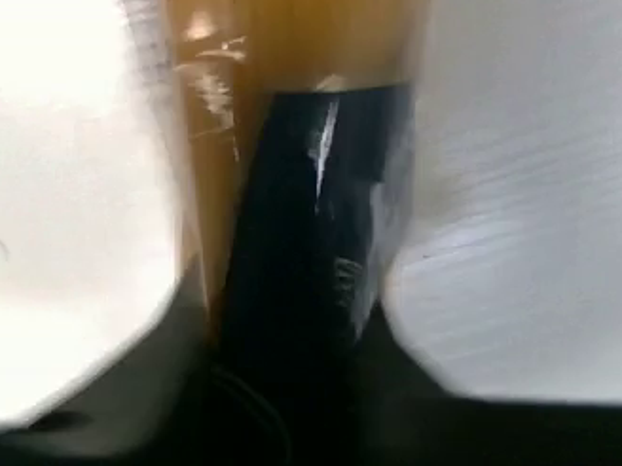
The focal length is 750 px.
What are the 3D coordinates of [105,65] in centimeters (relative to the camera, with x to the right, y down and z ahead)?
(-4.1, -3.3, 14.6)

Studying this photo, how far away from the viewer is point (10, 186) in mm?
160

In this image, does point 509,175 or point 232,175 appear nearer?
point 232,175

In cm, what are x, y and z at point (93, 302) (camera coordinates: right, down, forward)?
(-4.9, 1.6, 17.2)

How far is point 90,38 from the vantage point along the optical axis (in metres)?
0.144

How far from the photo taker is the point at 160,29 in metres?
0.142

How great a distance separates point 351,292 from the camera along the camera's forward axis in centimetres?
10.3

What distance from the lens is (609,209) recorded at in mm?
154

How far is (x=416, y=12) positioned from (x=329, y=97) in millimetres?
50

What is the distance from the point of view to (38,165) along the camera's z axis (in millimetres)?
157

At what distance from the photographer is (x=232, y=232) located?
10.1 centimetres

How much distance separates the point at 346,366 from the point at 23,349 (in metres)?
0.105

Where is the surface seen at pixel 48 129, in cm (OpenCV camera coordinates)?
(-5.4, -2.1, 15.3)

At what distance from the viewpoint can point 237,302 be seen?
10.3cm

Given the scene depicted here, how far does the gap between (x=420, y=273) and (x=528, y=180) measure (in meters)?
0.031

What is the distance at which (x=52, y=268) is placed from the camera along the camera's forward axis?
168mm

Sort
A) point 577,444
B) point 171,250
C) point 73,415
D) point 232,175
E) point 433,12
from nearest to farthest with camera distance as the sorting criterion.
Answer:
point 577,444 < point 73,415 < point 232,175 < point 433,12 < point 171,250

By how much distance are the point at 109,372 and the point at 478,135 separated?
0.088 m

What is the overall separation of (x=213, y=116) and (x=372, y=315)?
0.124ft

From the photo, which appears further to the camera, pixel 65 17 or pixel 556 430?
pixel 65 17

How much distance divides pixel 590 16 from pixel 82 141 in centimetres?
10.3

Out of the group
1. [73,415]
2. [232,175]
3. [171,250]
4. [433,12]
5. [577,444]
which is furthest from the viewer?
[171,250]

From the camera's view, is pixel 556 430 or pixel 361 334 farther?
pixel 361 334
